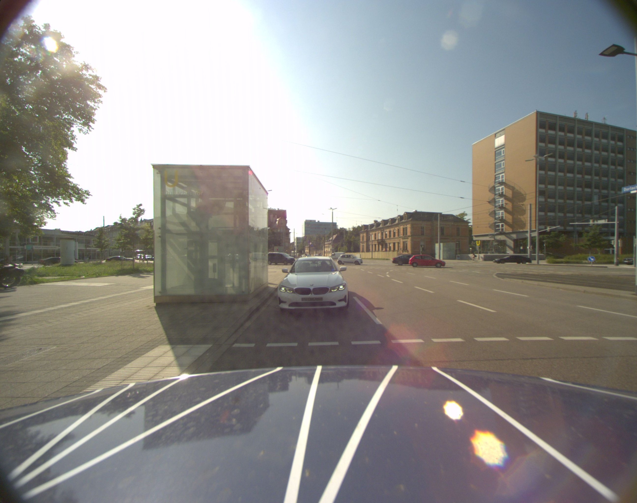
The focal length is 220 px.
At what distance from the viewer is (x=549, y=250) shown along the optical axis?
58.2 metres

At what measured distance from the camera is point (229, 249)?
6.72 m

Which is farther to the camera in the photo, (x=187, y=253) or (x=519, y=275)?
(x=519, y=275)

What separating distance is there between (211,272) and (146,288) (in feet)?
21.3

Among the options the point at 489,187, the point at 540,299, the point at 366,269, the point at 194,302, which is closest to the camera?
the point at 194,302

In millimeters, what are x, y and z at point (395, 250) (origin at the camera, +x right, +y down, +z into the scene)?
(24510, -1100, 72009)

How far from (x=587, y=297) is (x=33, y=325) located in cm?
1720

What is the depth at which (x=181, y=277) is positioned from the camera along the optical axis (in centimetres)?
665

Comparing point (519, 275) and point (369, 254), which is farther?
point (369, 254)

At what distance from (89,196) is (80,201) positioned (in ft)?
2.69

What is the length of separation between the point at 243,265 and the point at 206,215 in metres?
1.82

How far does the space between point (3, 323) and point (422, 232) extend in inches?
2751

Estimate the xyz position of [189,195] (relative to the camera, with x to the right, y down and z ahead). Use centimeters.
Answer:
(-388, -173, 665)

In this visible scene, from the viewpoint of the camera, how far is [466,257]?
53177 mm

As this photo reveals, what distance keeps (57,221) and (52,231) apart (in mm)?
44445

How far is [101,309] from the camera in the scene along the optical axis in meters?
6.98

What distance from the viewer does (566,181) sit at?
60624 mm

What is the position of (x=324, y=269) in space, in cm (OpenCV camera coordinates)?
(15, 52, 774)

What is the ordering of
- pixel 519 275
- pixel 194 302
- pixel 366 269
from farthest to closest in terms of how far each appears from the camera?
pixel 366 269
pixel 519 275
pixel 194 302

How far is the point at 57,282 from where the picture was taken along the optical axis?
11.5 m

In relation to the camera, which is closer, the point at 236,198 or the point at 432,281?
the point at 236,198

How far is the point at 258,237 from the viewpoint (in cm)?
854

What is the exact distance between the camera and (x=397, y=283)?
11.8 metres
